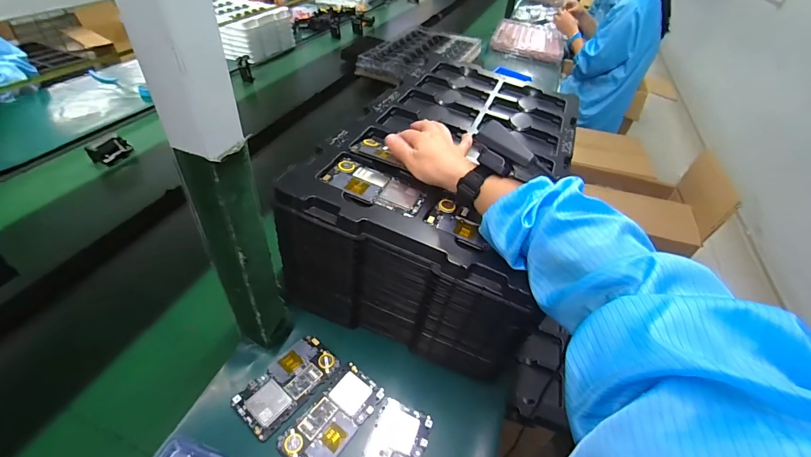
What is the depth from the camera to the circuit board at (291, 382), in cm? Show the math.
Edges: (245, 422), (326, 349)
True size parallel to the image plane ≈ 14.0 cm
Size in the image = sqrt((326 - 245)^2 + (422 - 349)^2) = 109 px
Focal length ≈ 360 px
Distance from the camera = focal length * true size / size in the image = 360 * 14.0 / 109 = 46.2 cm
